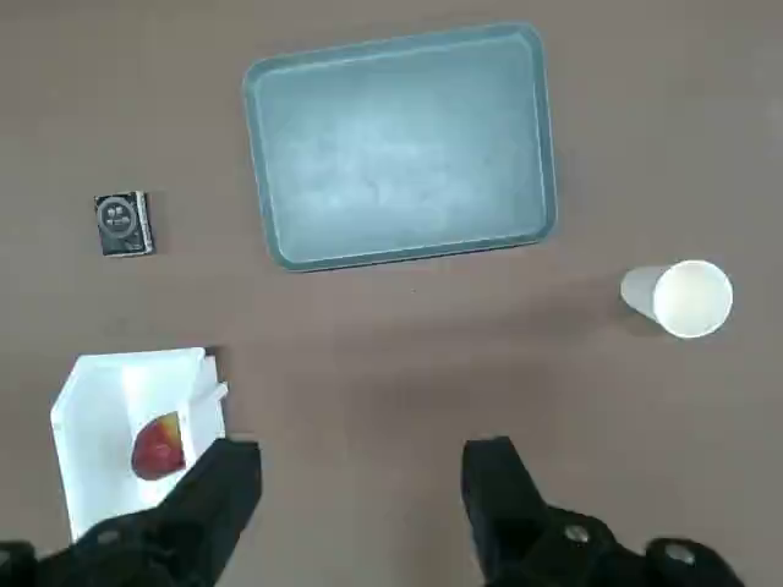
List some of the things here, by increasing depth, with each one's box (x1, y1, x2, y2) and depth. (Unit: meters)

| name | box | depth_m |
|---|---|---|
| white cup | [620, 260, 733, 339] | 0.473 |
| red apple | [131, 412, 185, 481] | 0.553 |
| white container | [50, 349, 228, 542] | 0.563 |
| blue tray | [243, 23, 555, 270] | 0.563 |
| small black box | [94, 191, 154, 257] | 0.565 |

